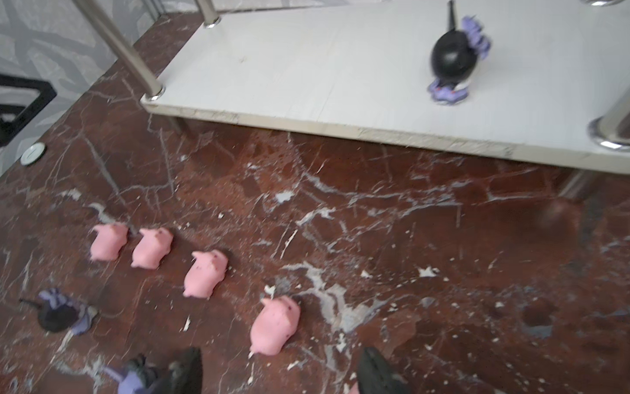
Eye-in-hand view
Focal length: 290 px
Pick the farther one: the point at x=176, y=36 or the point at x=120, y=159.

Depth comparison of the point at x=176, y=36 and the point at x=120, y=159: the farther is the point at x=176, y=36.

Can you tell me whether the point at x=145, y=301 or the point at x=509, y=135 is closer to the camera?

Of the point at x=145, y=301 and the point at x=509, y=135, nearest the camera position is the point at x=509, y=135.

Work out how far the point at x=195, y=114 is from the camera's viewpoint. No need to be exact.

The depth of the point at x=195, y=114 is 14 inches.

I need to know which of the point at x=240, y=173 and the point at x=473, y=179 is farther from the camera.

Between the point at x=240, y=173 and the point at x=473, y=179, the more distant from the lens is the point at x=240, y=173.

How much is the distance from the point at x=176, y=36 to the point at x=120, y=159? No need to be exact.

Measured point to point, the point at x=176, y=36 and the point at x=120, y=159 are 13 inches apart.

